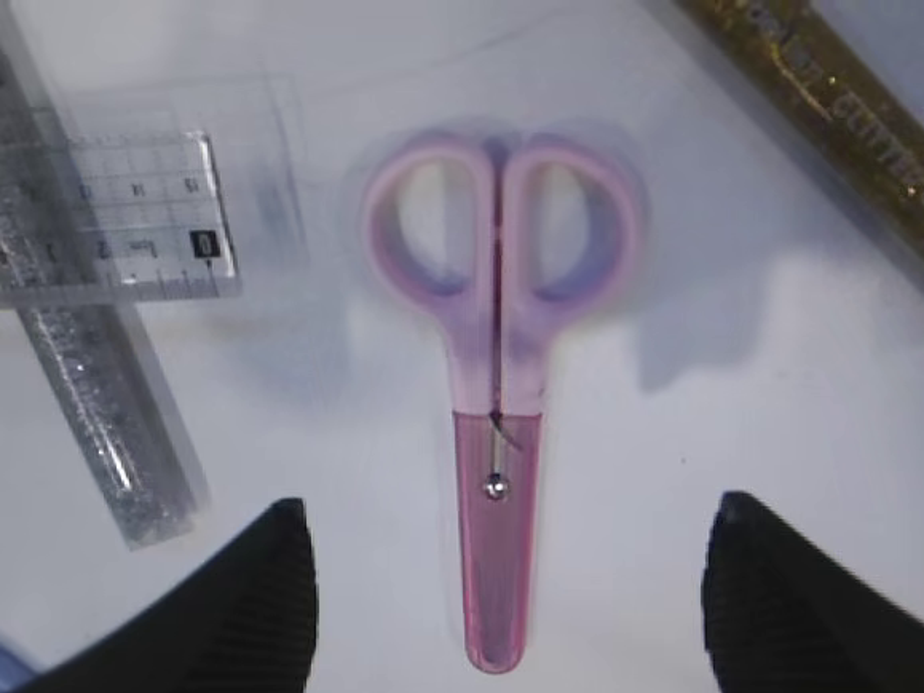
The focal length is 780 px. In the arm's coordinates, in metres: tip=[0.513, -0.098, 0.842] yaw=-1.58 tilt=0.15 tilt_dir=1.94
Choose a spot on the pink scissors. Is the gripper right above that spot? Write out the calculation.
Pink scissors: pixel (498, 401)
Where the gripper would land: (530, 383)
Offset right in the image: about -0.006 m
Offset up in the image: about -0.005 m
Image right, in the arm's axes = (cos(yaw), sin(yaw)) = (cos(-1.58), sin(-1.58)) = (-0.009, -1.000)
Image up, in the arm's axes = (-sin(yaw), cos(yaw)) = (1.000, -0.009)
Move = offset right * image right + offset up * image up = -0.006 * (-0.009, -1.000) + (-0.005) * (1.000, -0.009) = (-0.005, 0.006) m
Goal = tip + move = (0.513, -0.098) + (-0.005, 0.006) = (0.508, -0.092) m
Distance to move = sqrt((-0.005)^2 + 0.006^2) = 0.008 m
Lined up (within 0.02 m)? 0.008 < 0.02, so yes
